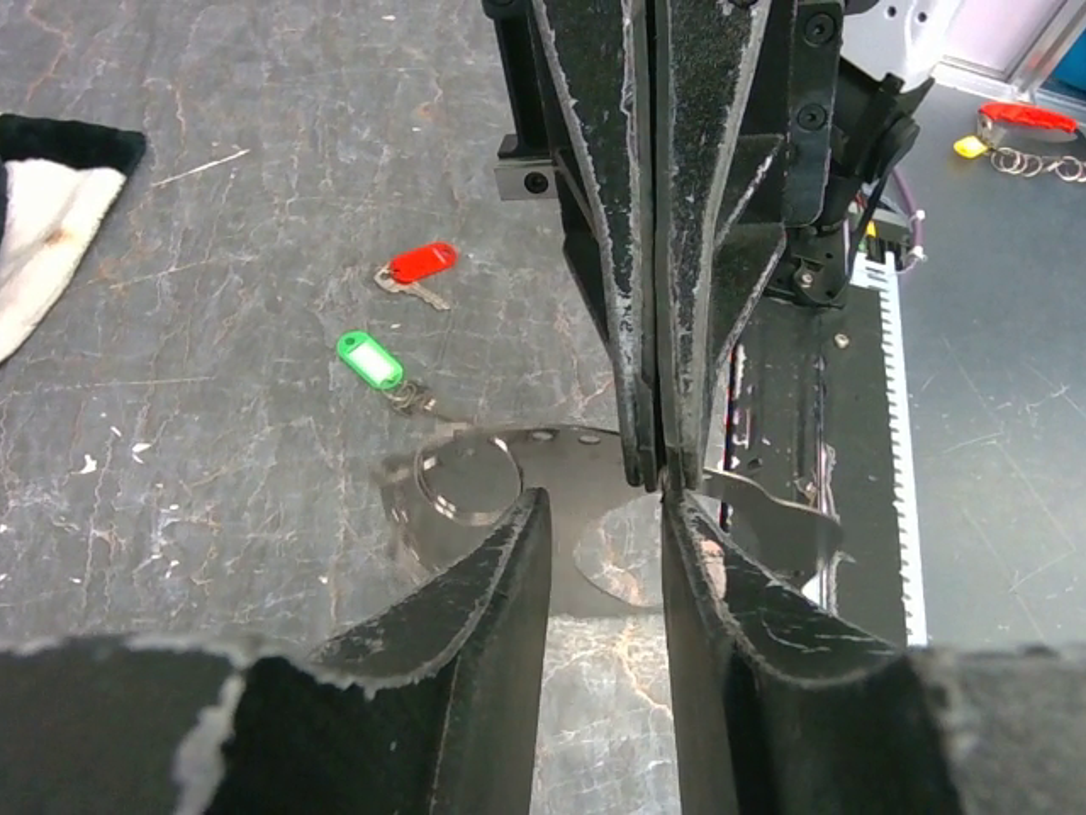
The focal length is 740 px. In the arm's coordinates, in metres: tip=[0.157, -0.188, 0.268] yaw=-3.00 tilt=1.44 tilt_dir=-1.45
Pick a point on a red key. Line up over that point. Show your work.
Red key: pixel (423, 262)
Spot straight below the gripper: (602, 501)
Gap right in the picture ~ -0.086 m
Gap up in the picture ~ 0.285 m
Picture right, in the arm's axes = (cos(yaw), sin(yaw)) = (cos(-3.00), sin(-3.00)) = (-0.990, -0.141)
Picture up, in the arm's axes = (-sin(yaw), cos(yaw)) = (0.141, -0.990)
Move = gap right * picture right + gap up * picture up = -0.086 * (-0.990, -0.141) + 0.285 * (0.141, -0.990) = (0.125, -0.270) m
New position = tip + move = (0.157, -0.188) + (0.125, -0.270) = (0.282, -0.458) m
Distance to move = sqrt(0.125**2 + (-0.270)**2) = 0.298 m
Lined up before the move (within 0.02 m)? 0.298 >= 0.02, so no
